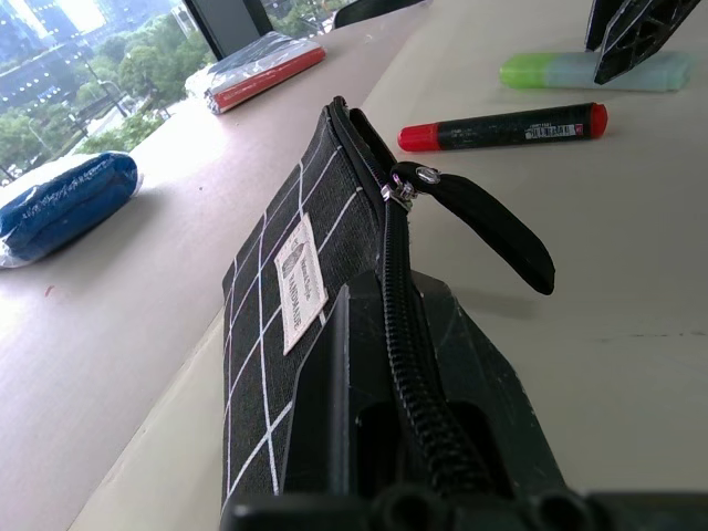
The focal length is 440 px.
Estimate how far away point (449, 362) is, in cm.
6.5
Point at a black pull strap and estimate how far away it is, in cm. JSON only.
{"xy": [487, 227], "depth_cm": 11.6}
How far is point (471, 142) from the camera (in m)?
0.26
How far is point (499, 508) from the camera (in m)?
0.05
